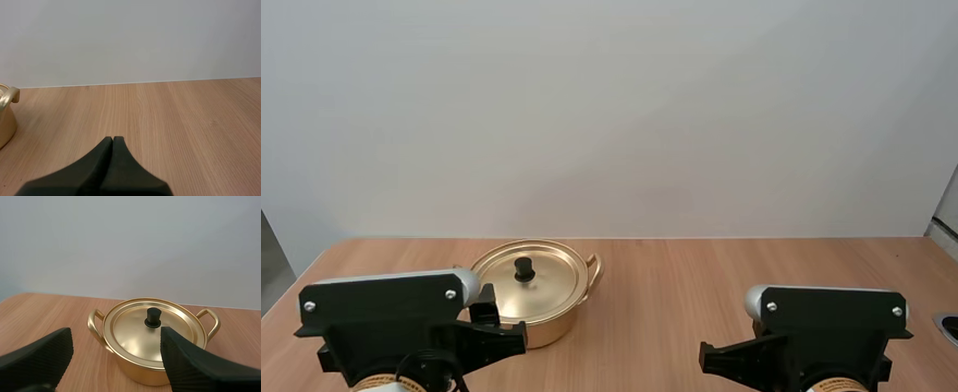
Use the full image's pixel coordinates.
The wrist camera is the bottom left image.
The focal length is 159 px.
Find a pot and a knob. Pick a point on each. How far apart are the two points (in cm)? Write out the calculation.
Pot: at (153, 352), depth ≈ 20.7 cm
Knob: at (153, 317), depth ≈ 24.2 cm
Gap in the image plane ≈ 4.1 cm
Depth gap = 24.2 - 20.7 = 3.5 cm
Distance = √(gap in the image plane² + depth gap²) = √(4.1² + 3.5²) = 5.4 cm
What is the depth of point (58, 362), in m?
0.10
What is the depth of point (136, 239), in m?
0.37
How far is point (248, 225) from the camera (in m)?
0.35
